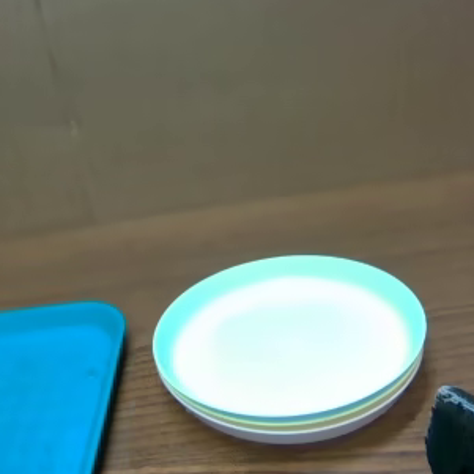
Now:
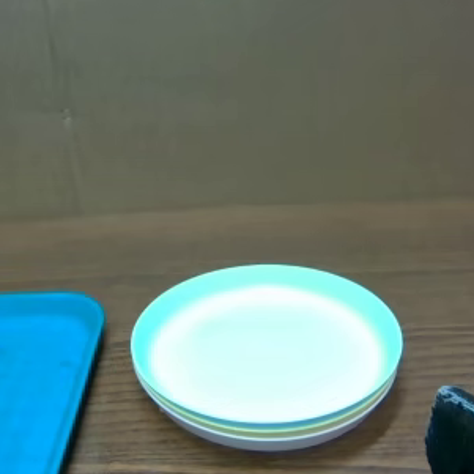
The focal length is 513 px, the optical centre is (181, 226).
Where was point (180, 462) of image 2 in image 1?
[210, 461]
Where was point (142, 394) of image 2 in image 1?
[168, 396]
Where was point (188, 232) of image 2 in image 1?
[202, 231]
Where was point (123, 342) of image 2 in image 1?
[146, 346]
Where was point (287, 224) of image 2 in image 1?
[301, 214]
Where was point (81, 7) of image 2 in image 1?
[76, 18]
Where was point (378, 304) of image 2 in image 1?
[400, 287]
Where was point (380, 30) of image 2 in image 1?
[378, 9]
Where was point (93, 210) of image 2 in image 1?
[107, 217]
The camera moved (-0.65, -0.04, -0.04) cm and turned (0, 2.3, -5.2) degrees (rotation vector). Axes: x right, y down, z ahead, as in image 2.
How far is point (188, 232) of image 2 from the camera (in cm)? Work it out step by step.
Match in image 1: (202, 231)
Lens distortion: small
Corrected for the turn = (202, 231) rotated by (0, -2.3, 5.2) degrees = (181, 232)
Shift in x = 181 - 188 = -7 px, too small to triangulate
Estimated depth: about 56.9 cm
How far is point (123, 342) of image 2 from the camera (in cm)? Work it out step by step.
Match in image 1: (146, 346)
Lens distortion: small
Corrected for the turn = (146, 346) rotated by (0, -2.3, 5.2) degrees = (114, 342)
Shift in x = 114 - 123 = -9 px, too small to triangulate
Estimated depth: about 40.3 cm
